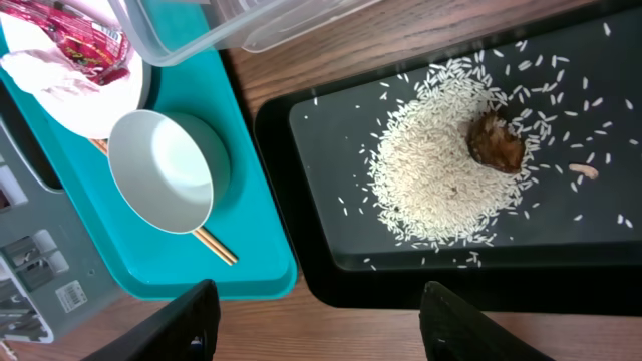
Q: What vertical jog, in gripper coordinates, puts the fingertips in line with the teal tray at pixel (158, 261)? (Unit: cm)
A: down 20.2 cm
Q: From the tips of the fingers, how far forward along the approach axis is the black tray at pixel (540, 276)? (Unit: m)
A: about 0.122 m
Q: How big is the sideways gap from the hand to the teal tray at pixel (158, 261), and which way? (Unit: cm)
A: left 21.0 cm
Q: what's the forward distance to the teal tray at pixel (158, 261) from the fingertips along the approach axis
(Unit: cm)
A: about 26.7 cm
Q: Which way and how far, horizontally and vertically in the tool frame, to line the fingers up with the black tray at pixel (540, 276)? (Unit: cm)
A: right 16.8 cm, down 9.8 cm
